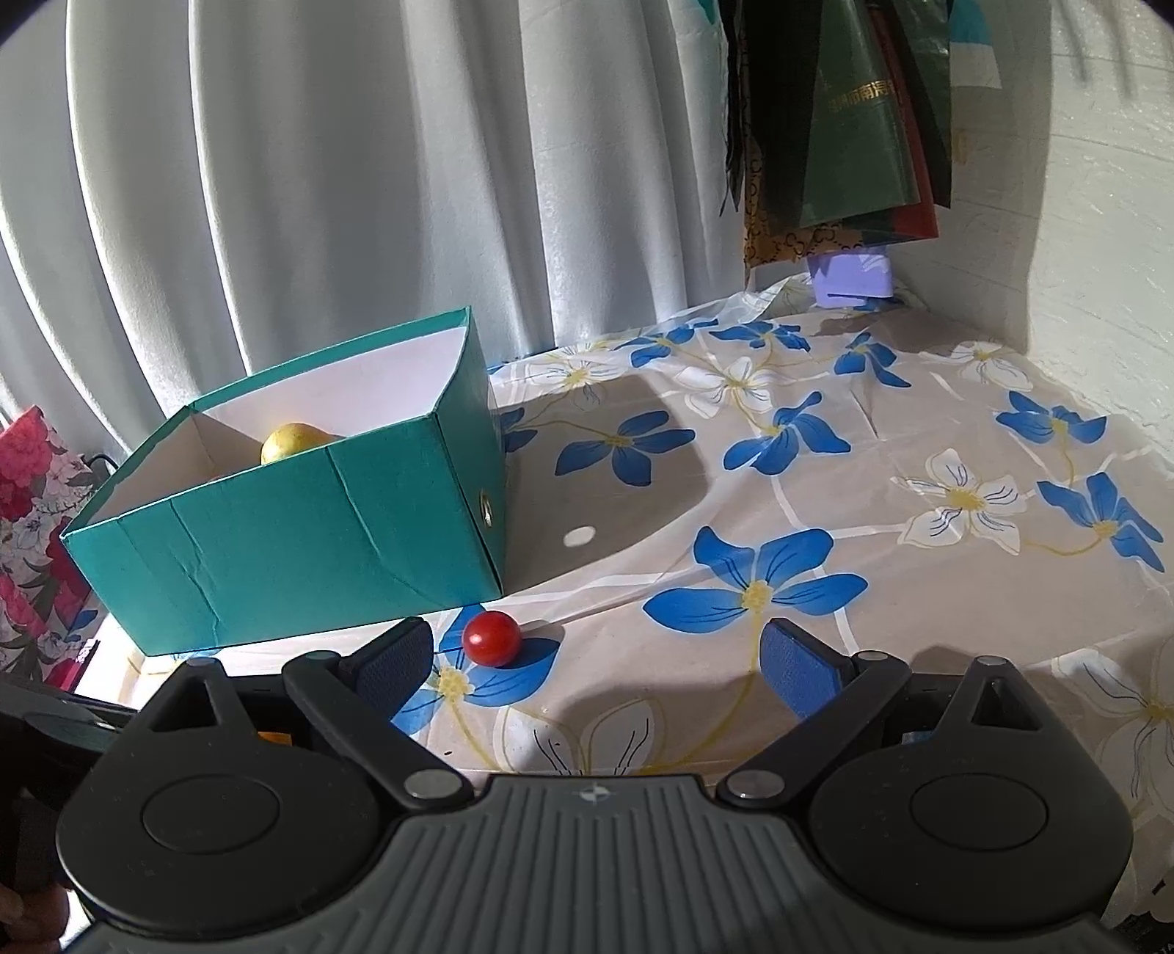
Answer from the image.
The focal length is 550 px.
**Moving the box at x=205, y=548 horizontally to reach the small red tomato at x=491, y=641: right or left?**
Right.

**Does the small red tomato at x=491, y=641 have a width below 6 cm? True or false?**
True.

